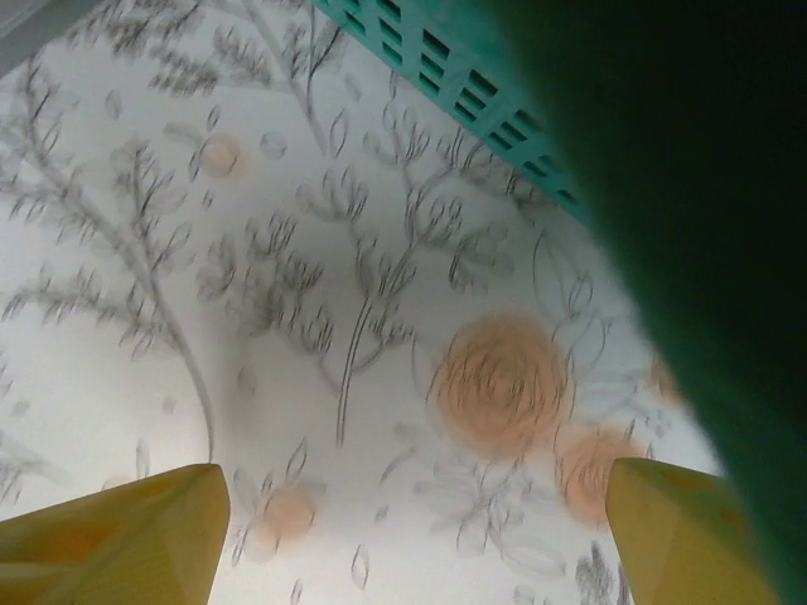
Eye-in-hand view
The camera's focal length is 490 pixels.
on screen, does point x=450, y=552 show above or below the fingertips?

below

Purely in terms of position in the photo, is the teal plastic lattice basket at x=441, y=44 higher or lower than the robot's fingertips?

higher

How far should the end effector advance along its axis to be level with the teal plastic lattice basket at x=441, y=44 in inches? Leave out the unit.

1.8

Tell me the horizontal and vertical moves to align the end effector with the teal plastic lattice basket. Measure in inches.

right: 0.2, then up: 3.0

